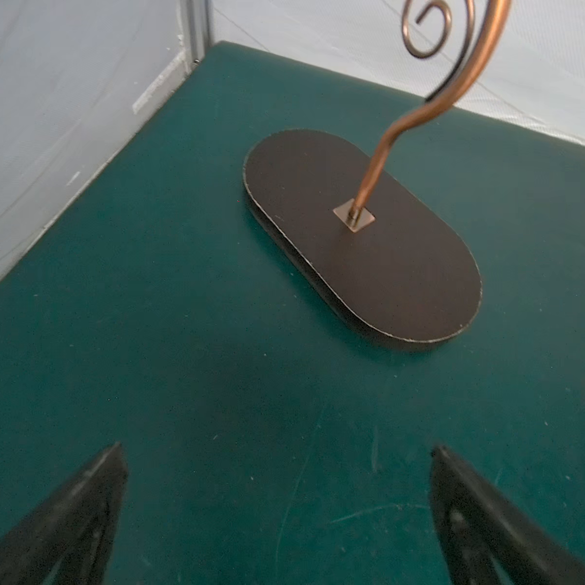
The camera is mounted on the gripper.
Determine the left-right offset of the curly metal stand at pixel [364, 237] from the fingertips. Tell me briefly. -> Roughly 6.4 centimeters to the right for the curly metal stand at pixel [364, 237].
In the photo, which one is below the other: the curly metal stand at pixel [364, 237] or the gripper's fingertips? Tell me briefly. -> The gripper's fingertips appear below the curly metal stand at pixel [364, 237] in the photo.
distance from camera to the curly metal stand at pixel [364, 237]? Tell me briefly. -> Depth: 24.7 centimeters.
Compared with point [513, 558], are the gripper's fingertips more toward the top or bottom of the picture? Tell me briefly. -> The gripper's fingertips are nearer the top of the picture than point [513, 558].
